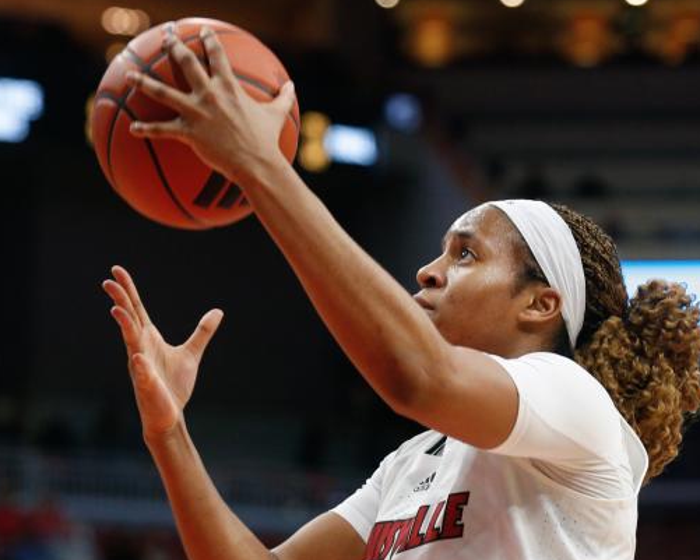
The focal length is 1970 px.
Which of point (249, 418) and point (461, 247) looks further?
point (249, 418)

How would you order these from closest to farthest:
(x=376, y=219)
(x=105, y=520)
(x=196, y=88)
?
(x=196, y=88), (x=105, y=520), (x=376, y=219)

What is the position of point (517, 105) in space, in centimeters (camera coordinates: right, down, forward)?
(265, -276, 3126)

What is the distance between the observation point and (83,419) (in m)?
29.8

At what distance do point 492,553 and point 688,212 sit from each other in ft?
83.9

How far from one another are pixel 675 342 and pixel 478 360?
573mm

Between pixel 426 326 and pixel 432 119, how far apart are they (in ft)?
89.9

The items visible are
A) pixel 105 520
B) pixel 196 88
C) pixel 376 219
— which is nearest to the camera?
pixel 196 88

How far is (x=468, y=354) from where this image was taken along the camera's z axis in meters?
3.01

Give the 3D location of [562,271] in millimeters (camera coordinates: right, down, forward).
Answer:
(367, -14, 3405)

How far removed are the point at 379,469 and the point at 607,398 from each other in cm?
72

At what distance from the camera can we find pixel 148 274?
101 ft

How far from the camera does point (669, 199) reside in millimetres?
28558

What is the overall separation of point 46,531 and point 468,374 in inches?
777

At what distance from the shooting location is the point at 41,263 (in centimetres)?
3035

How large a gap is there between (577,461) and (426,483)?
0.37m

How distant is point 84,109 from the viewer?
27599mm

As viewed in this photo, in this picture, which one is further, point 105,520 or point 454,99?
point 454,99

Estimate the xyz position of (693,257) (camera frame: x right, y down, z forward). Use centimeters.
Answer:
(451, -29, 2590)

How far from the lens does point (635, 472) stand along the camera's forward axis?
11.0 ft

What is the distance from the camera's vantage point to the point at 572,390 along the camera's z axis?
316cm

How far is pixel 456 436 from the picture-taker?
3.03 metres

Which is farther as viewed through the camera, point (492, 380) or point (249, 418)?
point (249, 418)
